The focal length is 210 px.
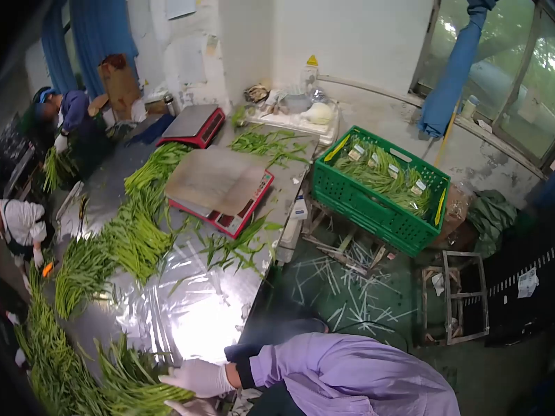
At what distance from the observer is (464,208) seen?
1.106m

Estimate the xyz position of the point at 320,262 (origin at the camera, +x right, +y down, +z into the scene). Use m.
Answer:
(0.296, 0.388, 1.452)

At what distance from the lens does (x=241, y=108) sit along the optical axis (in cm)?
111.2

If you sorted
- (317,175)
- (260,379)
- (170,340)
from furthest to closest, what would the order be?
1. (317,175)
2. (170,340)
3. (260,379)

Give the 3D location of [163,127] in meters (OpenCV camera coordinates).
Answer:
(-0.740, -0.506, 1.149)

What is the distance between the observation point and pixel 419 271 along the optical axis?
1237mm

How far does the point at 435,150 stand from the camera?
1183 millimetres

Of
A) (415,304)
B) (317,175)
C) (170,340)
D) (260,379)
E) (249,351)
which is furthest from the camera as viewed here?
(415,304)

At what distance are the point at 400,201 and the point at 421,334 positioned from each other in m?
1.073

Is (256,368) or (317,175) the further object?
(317,175)

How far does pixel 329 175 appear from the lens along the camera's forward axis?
2.889ft

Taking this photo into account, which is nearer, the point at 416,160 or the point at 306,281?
the point at 416,160

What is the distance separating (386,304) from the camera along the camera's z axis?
1240 millimetres

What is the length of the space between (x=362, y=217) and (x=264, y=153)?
0.535 metres

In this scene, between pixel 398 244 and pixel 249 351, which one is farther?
pixel 398 244

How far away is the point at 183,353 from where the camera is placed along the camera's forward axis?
1.580 ft

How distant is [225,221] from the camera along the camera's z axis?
68.3 cm

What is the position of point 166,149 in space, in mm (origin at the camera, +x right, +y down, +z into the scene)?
(-552, -282, 924)

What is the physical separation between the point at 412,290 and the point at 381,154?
1.041 meters

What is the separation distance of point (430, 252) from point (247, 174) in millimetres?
1456

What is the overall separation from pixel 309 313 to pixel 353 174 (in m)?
0.892

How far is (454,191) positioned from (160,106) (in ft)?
7.463

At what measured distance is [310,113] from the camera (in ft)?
3.416
